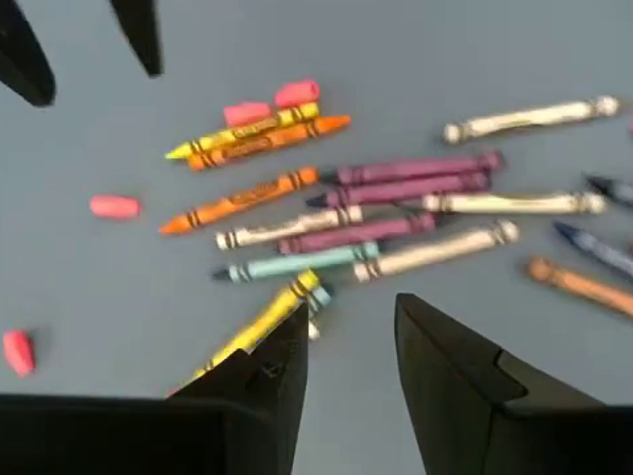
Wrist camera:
How far is it from point (587, 227) over to point (227, 325)?
[A] 0.181 m
[B] 0.361 m
[C] 0.091 m
[A] 0.181 m
How far is point (289, 440) from where the picture was taken?
[A] 0.126 m
[B] 0.073 m
[B] 0.073 m
So how far away from us is point (227, 325) in this picture?
[A] 0.081 m
[B] 0.222 m
[C] 0.134 m
[B] 0.222 m
